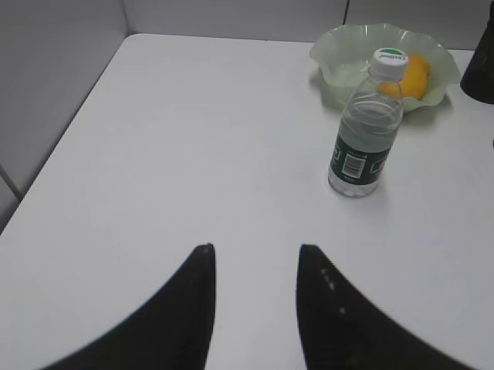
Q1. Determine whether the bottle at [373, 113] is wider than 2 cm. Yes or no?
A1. yes

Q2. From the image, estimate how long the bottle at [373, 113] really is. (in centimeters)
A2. The longest measurement of the bottle at [373, 113] is around 17.1 cm.

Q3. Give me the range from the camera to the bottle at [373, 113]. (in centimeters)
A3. From the lens, the bottle at [373, 113] is about 37.2 cm away.

